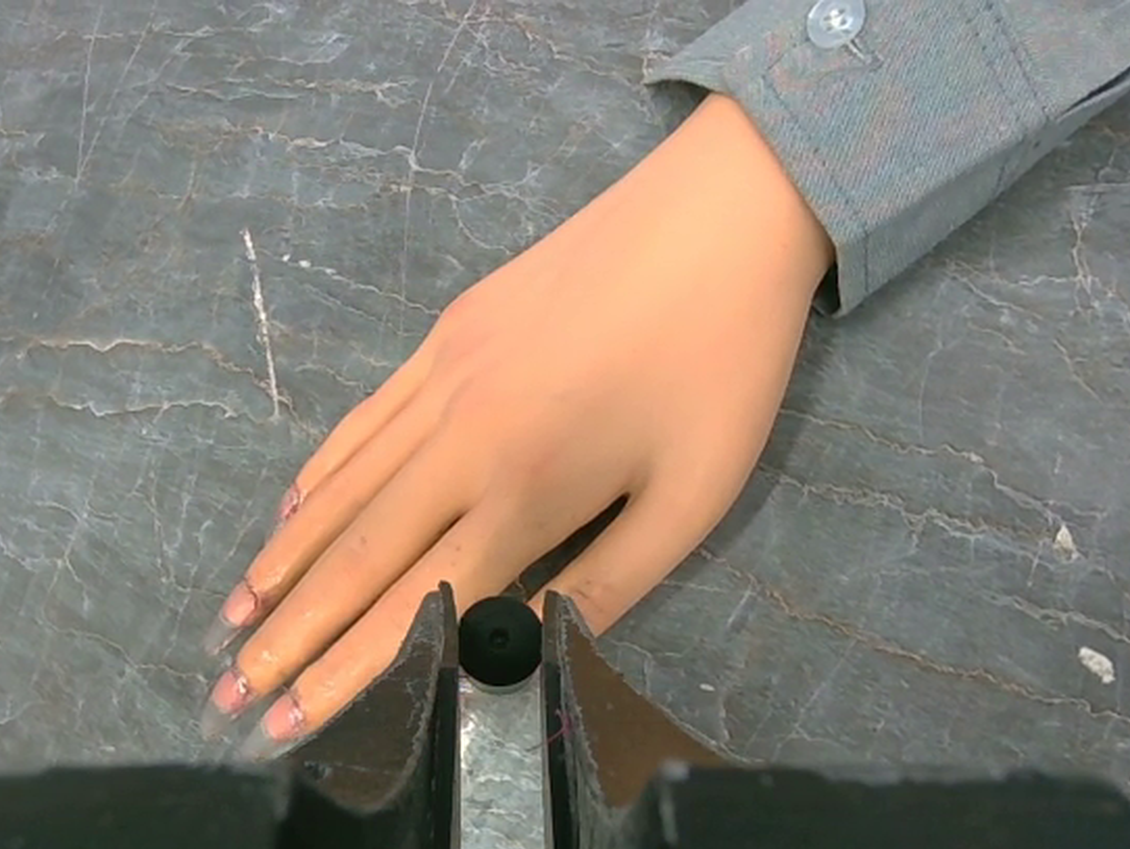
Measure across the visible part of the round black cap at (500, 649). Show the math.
True size ≈ 1.6 cm
Edges: (500, 595), (500, 691)
Apparent size = 691 - 595 = 96 px
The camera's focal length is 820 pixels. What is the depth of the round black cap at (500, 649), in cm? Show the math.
Distance from the camera = focal length × true size / apparent size = 820 × 1.6 / 96 = 13.7 cm
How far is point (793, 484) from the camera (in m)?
0.19
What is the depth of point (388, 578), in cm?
19.0
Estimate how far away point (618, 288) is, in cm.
18.1
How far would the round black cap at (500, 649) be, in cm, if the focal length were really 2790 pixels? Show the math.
Distance from the camera = focal length × true size / apparent size = 2790 × 1.6 / 96 = 46.5 cm
